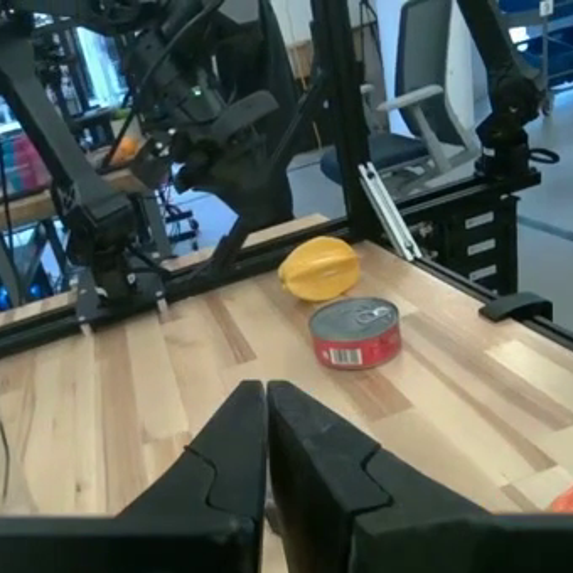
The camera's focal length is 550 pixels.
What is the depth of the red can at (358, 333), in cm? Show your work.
True span ≈ 7.7 cm
Endpoints: (312, 337), (398, 330)
Span in pixels = √((398 − 312)² + (337 − 330)²) = 86 px
Depth = focal length × true span / span in pixels = 550 × 7.7 / 86 = 49.2 cm
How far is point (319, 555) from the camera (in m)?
0.071
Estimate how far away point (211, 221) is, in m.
3.499
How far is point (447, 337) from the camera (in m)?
0.511
